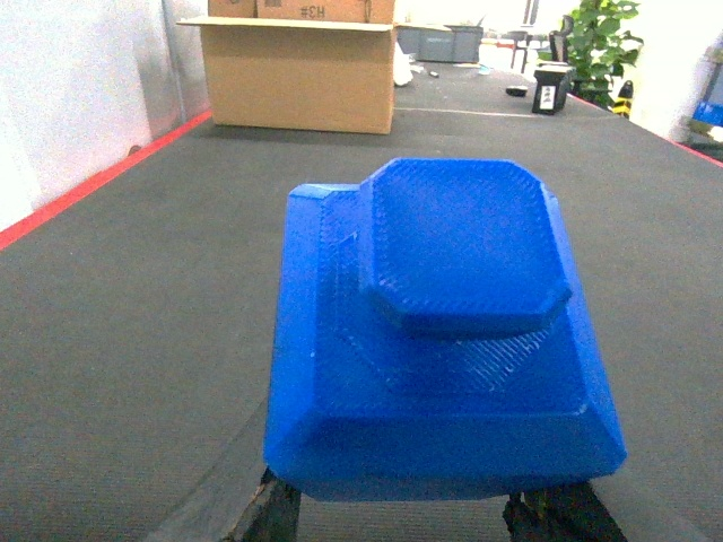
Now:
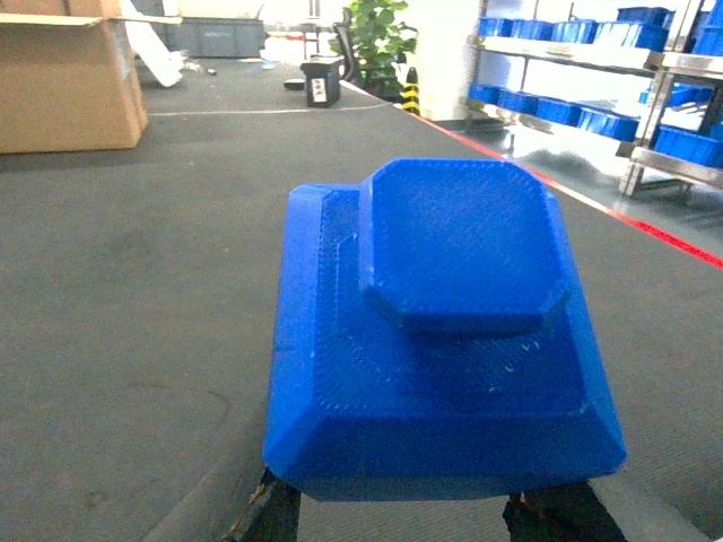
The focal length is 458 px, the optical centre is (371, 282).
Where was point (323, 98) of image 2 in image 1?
[550, 106]
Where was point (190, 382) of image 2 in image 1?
hidden
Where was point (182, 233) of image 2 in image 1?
hidden
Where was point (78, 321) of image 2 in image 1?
hidden
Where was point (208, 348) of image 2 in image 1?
hidden
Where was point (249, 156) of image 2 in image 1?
[485, 152]
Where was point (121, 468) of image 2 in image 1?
hidden
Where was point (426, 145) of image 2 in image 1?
[664, 160]
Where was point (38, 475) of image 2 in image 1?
hidden
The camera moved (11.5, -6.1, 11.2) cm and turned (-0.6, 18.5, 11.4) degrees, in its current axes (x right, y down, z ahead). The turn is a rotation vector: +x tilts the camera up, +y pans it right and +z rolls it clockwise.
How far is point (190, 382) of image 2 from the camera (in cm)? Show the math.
In image 1: hidden, so can't triangulate
Depth ~ 39.5 cm
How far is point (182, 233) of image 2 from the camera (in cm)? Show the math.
In image 1: hidden, so can't triangulate
Depth ~ 65.4 cm
